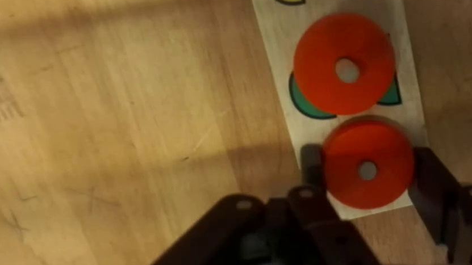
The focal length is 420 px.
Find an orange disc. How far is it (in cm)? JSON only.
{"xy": [344, 38], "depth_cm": 14.9}
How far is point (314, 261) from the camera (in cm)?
9.7
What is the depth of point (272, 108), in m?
0.18
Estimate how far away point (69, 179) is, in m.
0.18
